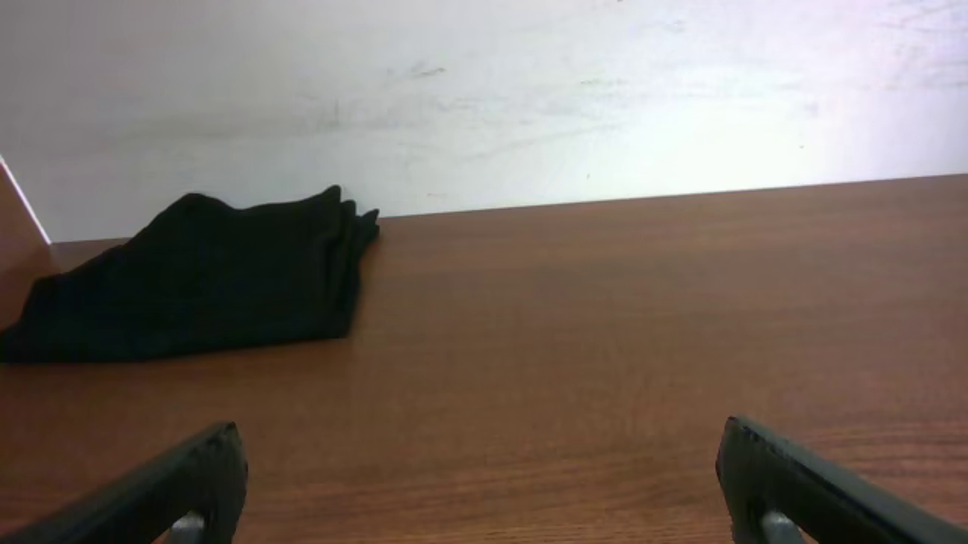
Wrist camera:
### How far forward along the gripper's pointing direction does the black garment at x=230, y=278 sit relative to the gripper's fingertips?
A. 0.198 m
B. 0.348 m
B.

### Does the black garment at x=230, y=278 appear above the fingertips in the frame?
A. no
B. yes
B.

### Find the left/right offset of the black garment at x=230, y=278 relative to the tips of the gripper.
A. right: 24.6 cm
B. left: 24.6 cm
B.

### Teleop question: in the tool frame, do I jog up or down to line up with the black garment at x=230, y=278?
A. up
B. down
B.

